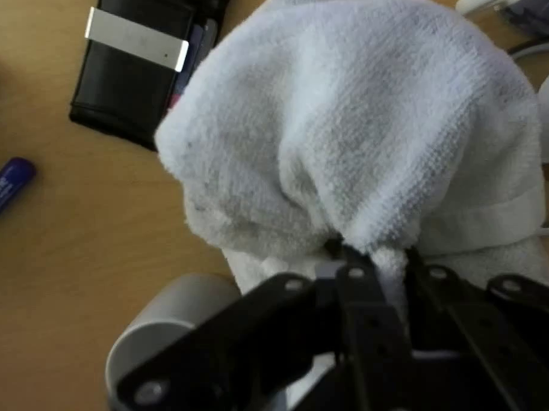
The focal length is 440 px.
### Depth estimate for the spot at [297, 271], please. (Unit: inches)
6.4 inches.

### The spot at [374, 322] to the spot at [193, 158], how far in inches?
3.0 inches.

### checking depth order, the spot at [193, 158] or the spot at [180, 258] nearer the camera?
The spot at [193, 158].

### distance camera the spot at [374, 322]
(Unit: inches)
3.8 inches.

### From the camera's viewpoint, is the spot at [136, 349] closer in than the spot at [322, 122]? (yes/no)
No.

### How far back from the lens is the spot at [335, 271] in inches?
5.5 inches.

